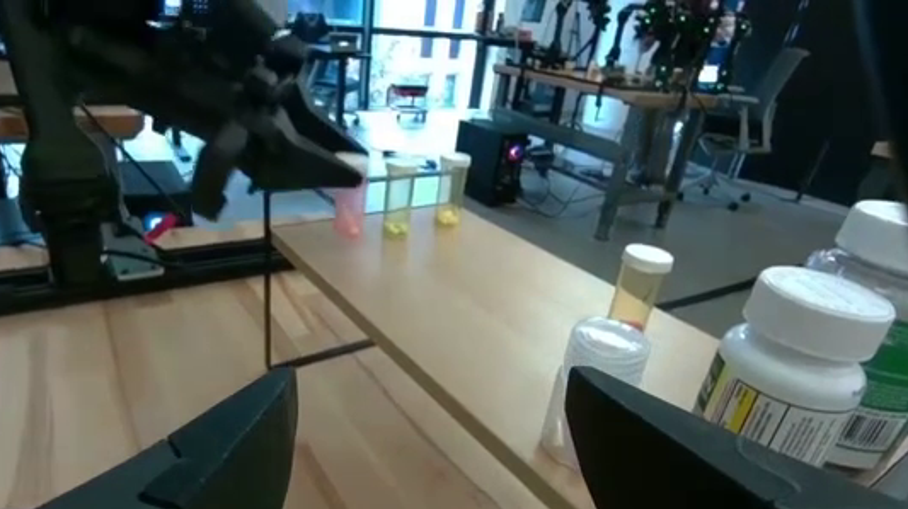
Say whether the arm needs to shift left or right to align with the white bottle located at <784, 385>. Right
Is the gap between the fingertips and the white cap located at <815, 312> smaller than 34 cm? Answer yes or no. Yes
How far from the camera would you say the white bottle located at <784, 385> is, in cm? 19.5 cm
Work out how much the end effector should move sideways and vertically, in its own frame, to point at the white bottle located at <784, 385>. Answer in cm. 12.8 cm to the right / 4.1 cm down
